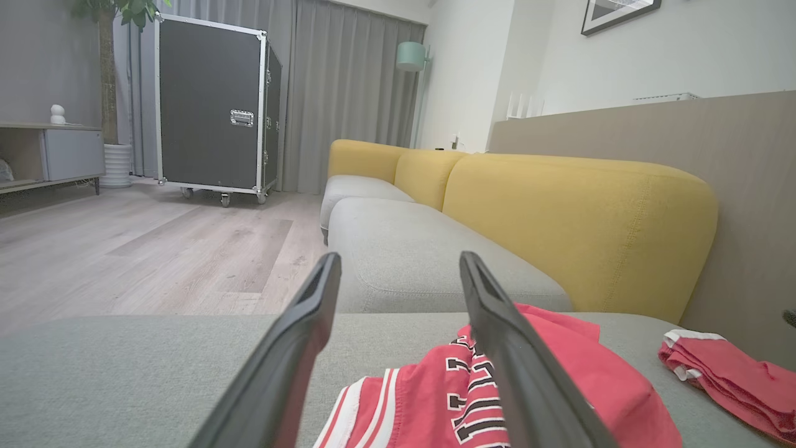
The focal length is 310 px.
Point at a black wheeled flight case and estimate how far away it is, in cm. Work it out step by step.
Position in the image: (212, 106)
Opposite edges: (218, 23), (219, 195)
Apparent size = √((219 - 218)² + (195 - 23)²) = 172 px
True size ≈ 119.4 cm
Depth = focal length · true size / apparent size = 310 · 119.4 / 172 = 215.2 cm
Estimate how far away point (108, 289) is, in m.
1.05
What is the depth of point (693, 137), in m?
0.83
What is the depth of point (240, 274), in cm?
131.1
